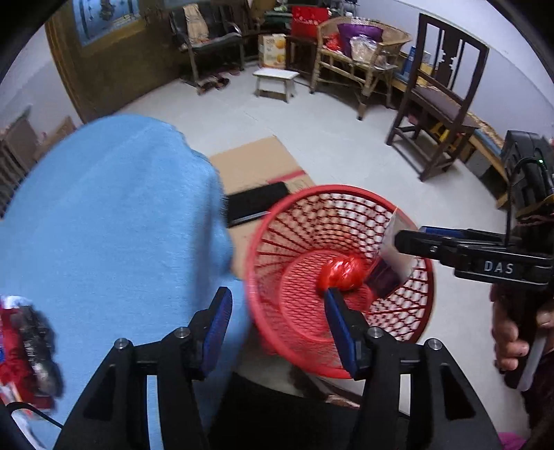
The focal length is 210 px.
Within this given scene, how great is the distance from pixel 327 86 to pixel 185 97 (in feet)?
4.249

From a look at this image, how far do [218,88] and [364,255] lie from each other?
1.949 metres

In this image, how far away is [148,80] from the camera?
62.12 inches

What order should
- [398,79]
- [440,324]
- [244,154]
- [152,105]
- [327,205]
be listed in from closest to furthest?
[327,205]
[244,154]
[440,324]
[398,79]
[152,105]

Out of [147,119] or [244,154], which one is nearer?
[147,119]

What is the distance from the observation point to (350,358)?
68mm

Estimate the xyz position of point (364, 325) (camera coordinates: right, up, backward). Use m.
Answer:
(0.038, -0.038, -0.081)

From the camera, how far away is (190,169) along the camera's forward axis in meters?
0.236

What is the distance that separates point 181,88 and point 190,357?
94.50 inches

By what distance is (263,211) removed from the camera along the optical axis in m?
0.391

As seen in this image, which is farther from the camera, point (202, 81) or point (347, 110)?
point (202, 81)

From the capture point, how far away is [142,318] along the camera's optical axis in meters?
0.145

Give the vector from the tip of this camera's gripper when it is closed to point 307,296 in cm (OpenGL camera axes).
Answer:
(4.8, -5.3, -17.2)

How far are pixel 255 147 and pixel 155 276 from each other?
0.411m

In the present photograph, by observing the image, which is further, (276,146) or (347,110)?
(347,110)

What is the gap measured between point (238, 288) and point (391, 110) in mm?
1931

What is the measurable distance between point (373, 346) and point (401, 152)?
144.2 centimetres

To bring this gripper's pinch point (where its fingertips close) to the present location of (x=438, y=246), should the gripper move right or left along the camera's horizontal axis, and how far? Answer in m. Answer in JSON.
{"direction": "right", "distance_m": 0.110}

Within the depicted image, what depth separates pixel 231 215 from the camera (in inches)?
15.28

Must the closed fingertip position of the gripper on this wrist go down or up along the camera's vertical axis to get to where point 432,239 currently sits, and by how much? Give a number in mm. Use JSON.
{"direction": "up", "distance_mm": 33}

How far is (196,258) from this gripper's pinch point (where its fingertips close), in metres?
0.091

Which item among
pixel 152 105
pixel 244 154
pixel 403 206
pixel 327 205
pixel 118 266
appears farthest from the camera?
pixel 152 105

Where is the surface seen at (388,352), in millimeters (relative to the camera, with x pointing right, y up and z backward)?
(40, -41, -60)

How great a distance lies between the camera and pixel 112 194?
0.206 m

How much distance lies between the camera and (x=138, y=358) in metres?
0.060

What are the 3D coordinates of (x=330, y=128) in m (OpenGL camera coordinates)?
(0.354, 0.704, -1.214)

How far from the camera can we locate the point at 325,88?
1510 mm
